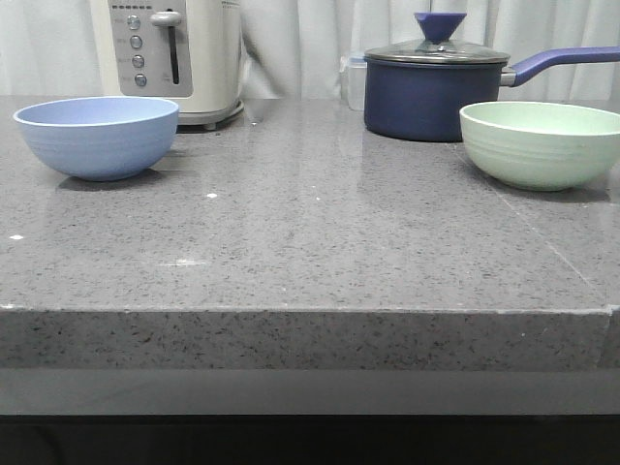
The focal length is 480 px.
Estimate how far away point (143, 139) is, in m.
0.39
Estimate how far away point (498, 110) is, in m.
0.47
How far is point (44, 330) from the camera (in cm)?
24.8
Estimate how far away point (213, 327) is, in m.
0.25
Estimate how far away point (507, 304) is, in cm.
24.5
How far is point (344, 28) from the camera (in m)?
0.83
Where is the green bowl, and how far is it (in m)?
(530, 145), 0.355 m
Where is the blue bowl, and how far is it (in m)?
(95, 139), 0.371 m
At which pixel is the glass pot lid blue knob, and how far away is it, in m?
(440, 26), 0.551 m
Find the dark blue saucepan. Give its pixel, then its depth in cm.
(408, 102), 53.3 cm
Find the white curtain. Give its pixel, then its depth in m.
(291, 48), 0.837 m
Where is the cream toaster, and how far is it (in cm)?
(185, 54), 54.3 cm
